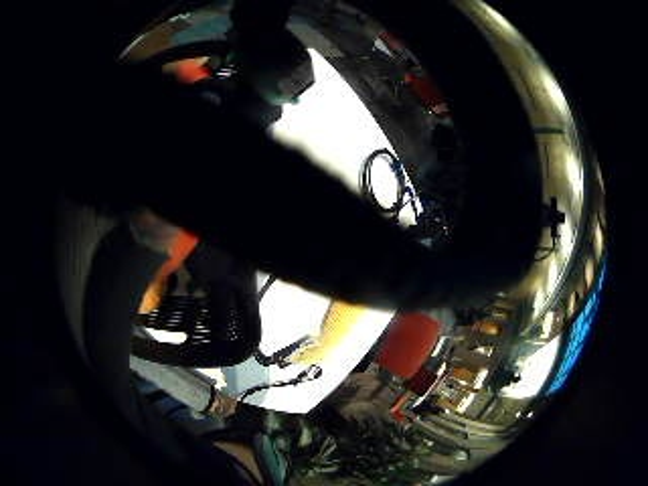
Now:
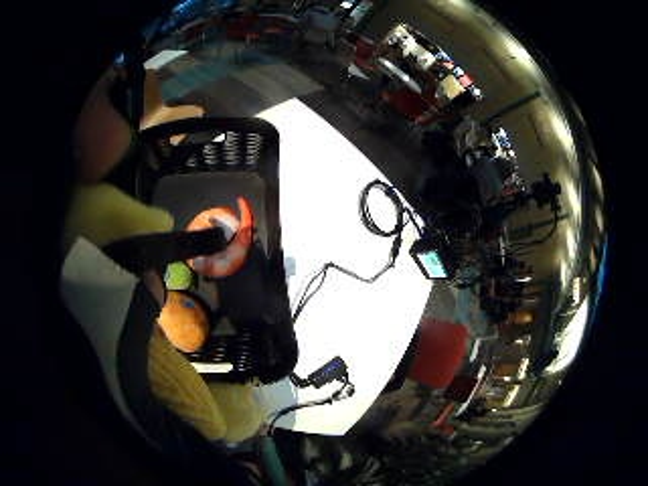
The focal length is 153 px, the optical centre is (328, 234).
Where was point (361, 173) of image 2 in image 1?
[369, 141]
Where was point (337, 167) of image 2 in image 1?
[345, 123]
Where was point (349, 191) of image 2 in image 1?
[353, 152]
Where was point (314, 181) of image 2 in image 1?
[317, 131]
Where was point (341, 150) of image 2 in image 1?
[352, 108]
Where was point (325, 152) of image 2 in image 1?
[334, 105]
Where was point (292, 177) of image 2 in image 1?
[292, 121]
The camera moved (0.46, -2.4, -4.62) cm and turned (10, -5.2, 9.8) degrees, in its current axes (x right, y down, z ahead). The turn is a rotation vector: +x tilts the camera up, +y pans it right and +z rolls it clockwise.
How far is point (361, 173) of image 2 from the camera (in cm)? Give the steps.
In image 1: (369, 141)
Lens distortion: too large to triangulate
Estimated depth: about 40.5 cm
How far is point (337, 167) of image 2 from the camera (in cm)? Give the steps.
In image 1: (345, 123)
Lens distortion: too large to triangulate
Estimated depth: about 37.3 cm
